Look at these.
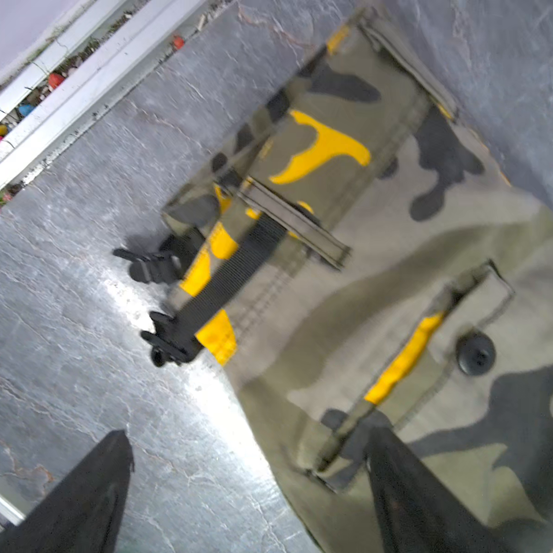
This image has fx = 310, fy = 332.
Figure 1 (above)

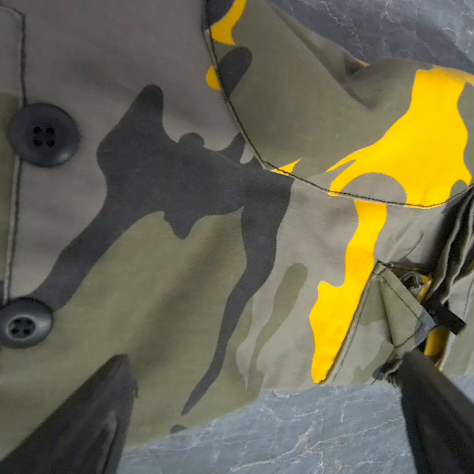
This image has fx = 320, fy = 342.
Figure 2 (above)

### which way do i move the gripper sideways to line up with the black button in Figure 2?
Left

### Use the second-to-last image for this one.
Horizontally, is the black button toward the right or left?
Right

